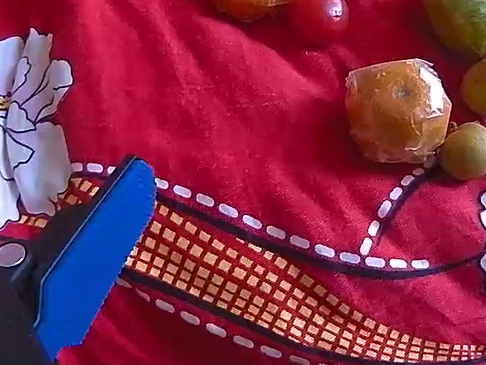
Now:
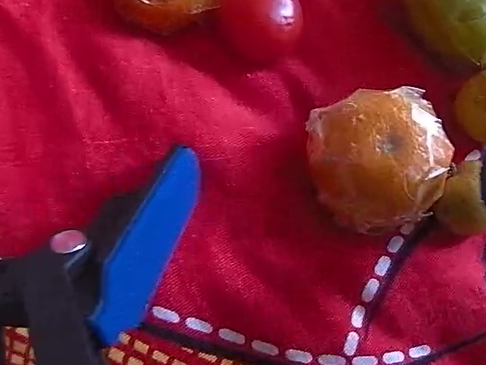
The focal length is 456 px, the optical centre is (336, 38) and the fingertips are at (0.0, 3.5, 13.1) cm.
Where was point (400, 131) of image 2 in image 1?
[411, 84]
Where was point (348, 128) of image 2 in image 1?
[374, 80]
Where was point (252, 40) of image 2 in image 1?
[311, 28]
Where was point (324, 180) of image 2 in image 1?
[355, 118]
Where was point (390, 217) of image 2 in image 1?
[401, 148]
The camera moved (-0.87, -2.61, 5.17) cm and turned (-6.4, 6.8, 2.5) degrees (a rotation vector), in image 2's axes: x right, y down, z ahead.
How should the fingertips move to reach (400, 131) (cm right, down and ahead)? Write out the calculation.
In image 1: (411, 84)
Lens distortion: small
Corrected for the turn = (411, 84) rotated by (6.4, -6.8, -2.5) degrees = (357, 31)
Disparity in y = 31 - 131 = -100 px
Pixels from centre = 31 - 38 = -7 px
Depth = (focal length * move down - pixels from centre * move ahead) / disparity = (456 * (-2.61) - (-7) * 5.17) / (-100) = (-1190.16 - (-36.19)) / (-100) = -1153.97 / (-100) = 11.5 cm
Right of the camera = (x - centre x) * depth / focal length = (400 - 336) * 11.5 / 456 = 1.6 cm
Down from the camera = (y - centre y) * depth / focal length = (131 - 38) * 11.5 / 456 = 2.3 cm
Offset = (right, down, depth) - fingertips = (1.6, 2.3, 11.5) - (0.0, 3.5, 13.1) = (1.6, -1.2, -1.6) cm
Between the fingers? maybe
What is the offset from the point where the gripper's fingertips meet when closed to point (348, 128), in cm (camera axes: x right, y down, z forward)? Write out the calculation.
In image 1: (374, 80)
Lens distortion: small
Corrected for the turn = (374, 80) rotated by (6.4, -6.8, -2.5) degrees = (320, 28)
Disparity in y = 28 - 128 = -100 px
Pixels from centre = 28 - 38 = -10 px
Depth = (focal length * move down - pixels from centre * move ahead) / disparity = (456 * (-2.61) - (-10) * 5.17) / (-100) = (-1190.16 - (-51.7)) / (-100) = -1138.46 / (-100) = 11.4 cm
Right of the camera = (x - centre x) * depth / focal length = (348 - 336) * 11.4 / 456 = 0.3 cm
Down from the camera = (y - centre y) * depth / focal length = (128 - 38) * 11.4 / 456 = 2.2 cm
Offset = (right, down, depth) - fingertips = (0.3, 2.2, 11.4) - (0.0, 3.5, 13.1) = (0.3, -1.3, -1.7) cm
Between the fingers? maybe
